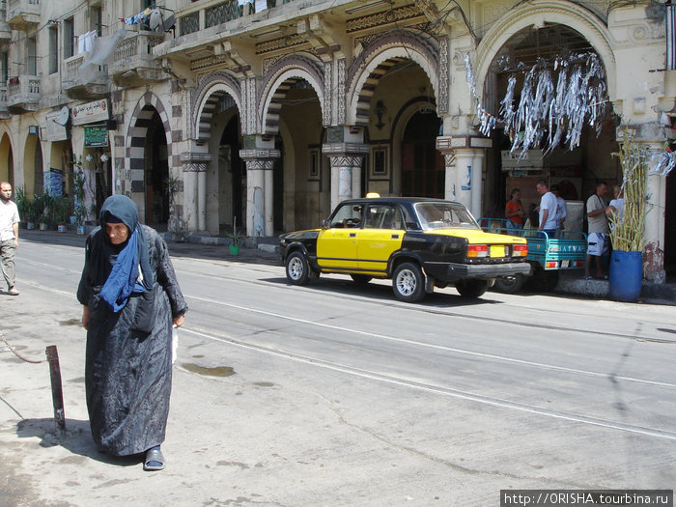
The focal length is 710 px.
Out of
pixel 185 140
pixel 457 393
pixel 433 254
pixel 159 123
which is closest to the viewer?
pixel 457 393

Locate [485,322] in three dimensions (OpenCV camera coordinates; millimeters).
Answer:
(2048, 954, 9805)

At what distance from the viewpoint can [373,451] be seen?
476 centimetres

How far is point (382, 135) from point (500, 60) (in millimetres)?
8436

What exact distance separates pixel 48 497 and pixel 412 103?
19496 mm

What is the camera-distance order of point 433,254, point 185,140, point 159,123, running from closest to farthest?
point 433,254, point 185,140, point 159,123

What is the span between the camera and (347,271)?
12.7 meters

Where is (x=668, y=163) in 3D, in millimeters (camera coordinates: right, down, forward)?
(5769, -1566, 12297)

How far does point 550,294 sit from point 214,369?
27.2 feet

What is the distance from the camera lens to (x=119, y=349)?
174 inches

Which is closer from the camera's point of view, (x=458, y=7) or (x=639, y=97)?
(x=639, y=97)

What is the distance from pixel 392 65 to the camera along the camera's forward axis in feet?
59.3

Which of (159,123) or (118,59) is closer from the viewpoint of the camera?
(118,59)

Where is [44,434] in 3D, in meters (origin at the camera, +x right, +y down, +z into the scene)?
(-2.11, 1.30, 5.08)

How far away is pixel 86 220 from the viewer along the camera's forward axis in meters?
31.4

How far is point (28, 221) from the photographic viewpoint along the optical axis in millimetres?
34906

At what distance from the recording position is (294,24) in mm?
18906

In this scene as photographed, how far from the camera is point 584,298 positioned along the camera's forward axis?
12727 mm

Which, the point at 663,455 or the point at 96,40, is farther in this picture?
the point at 96,40

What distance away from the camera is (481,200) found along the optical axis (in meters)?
16.1

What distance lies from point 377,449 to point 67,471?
6.56 ft

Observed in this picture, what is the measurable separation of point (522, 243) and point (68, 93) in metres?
25.0

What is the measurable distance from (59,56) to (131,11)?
8201mm
